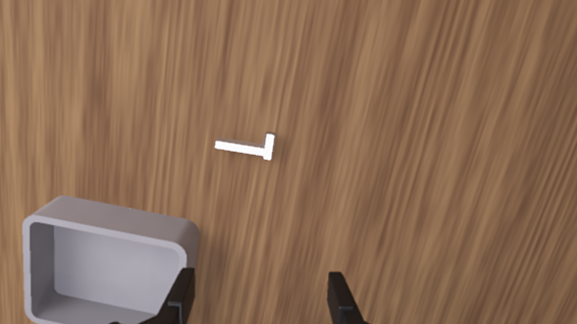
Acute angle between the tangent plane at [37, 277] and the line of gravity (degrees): 0
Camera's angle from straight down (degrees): 20
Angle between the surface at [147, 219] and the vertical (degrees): 0
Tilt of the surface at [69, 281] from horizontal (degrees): 0
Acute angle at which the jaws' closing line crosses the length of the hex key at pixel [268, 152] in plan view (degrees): 6
